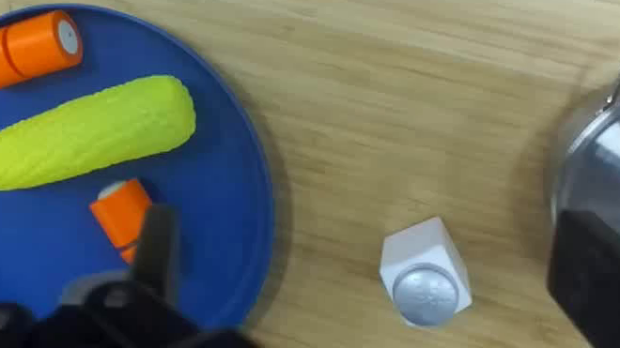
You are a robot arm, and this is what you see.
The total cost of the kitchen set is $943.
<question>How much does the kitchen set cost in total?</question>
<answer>The kitchen set costs $943 in total.</answer>
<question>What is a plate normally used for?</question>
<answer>Holding or serving food</answer>
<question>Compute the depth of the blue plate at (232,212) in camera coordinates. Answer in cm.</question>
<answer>42.0</answer>
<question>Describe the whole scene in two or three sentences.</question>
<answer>A blue plate on a light wood surface holds a bumpy yellow-green item and orange pieces with pale ends. To the right are a white block-shaped object with a round silver top and part of a shiny metal object. Dark gripper fingers show at the lower edges.</answer>
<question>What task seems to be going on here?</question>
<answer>A gripper seems to be handling toy-like food pieces on a plate.</answer>
